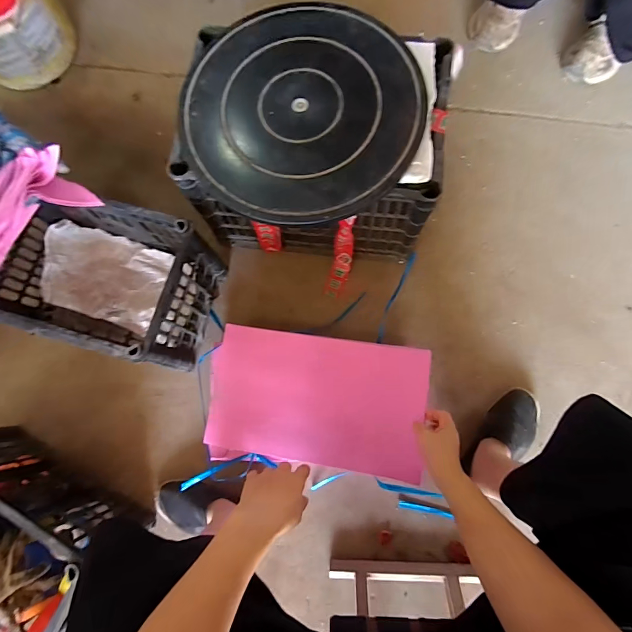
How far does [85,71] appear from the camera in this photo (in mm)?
1011

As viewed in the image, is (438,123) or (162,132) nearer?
(438,123)

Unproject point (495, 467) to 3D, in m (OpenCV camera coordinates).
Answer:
(0.320, 0.272, 0.621)

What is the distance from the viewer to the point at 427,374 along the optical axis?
25.92 inches

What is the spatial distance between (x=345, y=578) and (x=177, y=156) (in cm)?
81.8

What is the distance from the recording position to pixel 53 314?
809 millimetres

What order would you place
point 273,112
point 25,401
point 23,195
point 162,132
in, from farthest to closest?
point 162,132 > point 25,401 > point 273,112 > point 23,195

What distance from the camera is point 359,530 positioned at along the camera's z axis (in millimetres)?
690

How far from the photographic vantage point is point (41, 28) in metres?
0.908

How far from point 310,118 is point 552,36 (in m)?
0.800

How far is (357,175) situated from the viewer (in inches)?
21.90

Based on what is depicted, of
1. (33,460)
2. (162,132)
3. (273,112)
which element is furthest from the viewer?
(162,132)

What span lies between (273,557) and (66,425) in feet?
1.784

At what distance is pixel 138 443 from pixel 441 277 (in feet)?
2.517

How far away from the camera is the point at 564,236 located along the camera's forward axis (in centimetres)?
80.9

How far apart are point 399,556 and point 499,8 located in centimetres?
125.6

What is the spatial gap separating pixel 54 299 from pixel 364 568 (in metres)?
0.867

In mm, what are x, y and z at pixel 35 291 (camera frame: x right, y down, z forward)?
(-622, -50, 795)

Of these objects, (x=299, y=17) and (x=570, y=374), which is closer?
(x=299, y=17)

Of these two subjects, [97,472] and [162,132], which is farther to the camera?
[162,132]

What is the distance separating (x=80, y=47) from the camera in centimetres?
102.0

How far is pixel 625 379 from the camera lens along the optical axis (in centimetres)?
73.7

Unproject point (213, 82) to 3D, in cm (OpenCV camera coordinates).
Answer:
(-16.6, -37.7, 60.2)
